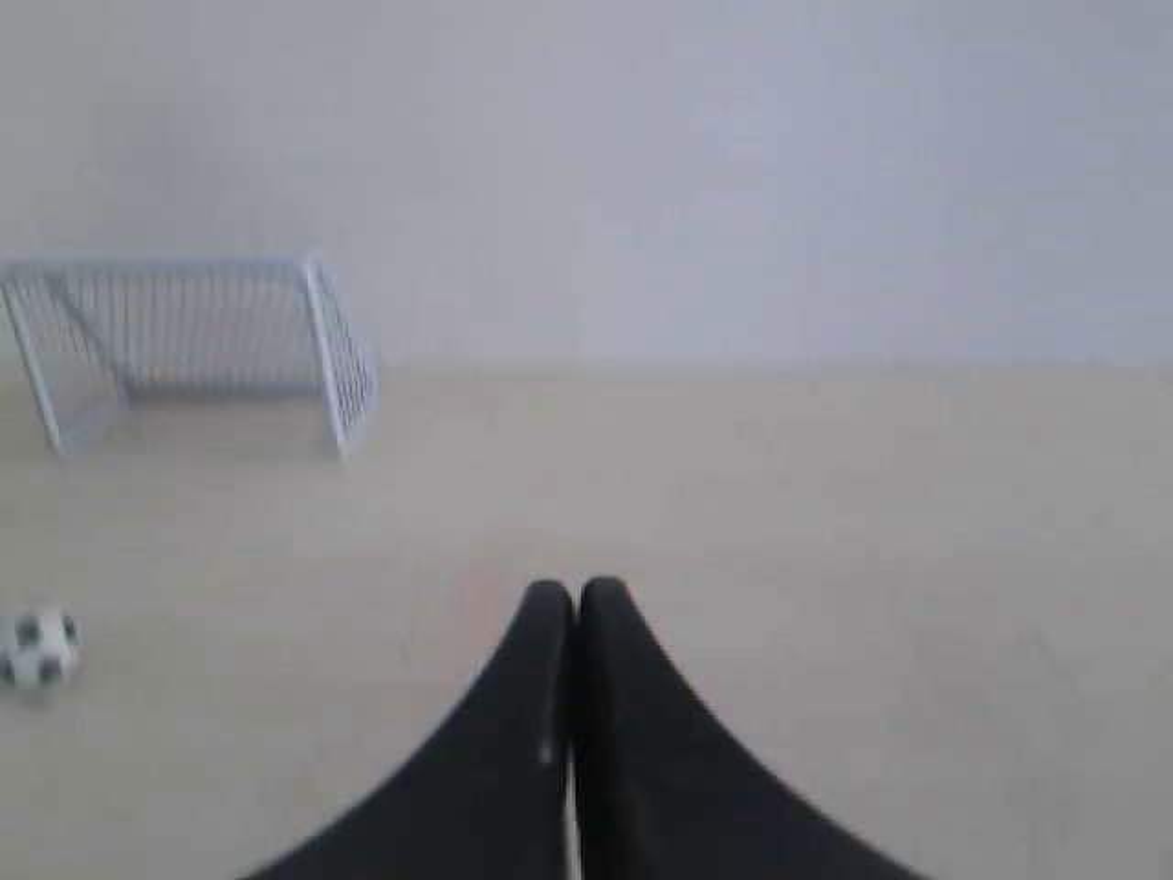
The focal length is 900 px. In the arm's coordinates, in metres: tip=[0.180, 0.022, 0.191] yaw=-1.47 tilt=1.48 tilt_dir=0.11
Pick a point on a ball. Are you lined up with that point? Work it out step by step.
Ball: pixel (37, 649)
Spot straight below the gripper: below the image
Offset right in the image ≈ -0.268 m
Offset up in the image ≈ 0.243 m
Image right, in the arm's axes = (cos(yaw), sin(yaw)) = (cos(-1.47), sin(-1.47)) = (0.101, -0.995)
Image up, in the arm's axes = (-sin(yaw), cos(yaw)) = (0.995, 0.101)
Move = offset right * image right + offset up * image up = -0.268 * (0.101, -0.995) + 0.243 * (0.995, 0.101) = (0.215, 0.291) m
New position = tip + move = (0.180, 0.022) + (0.215, 0.291) = (0.395, 0.313) m
Distance to move = sqrt(0.215^2 + 0.291^2) = 0.362 m
Lined up (within 0.02 m)? 0.362 >= 0.02, so no
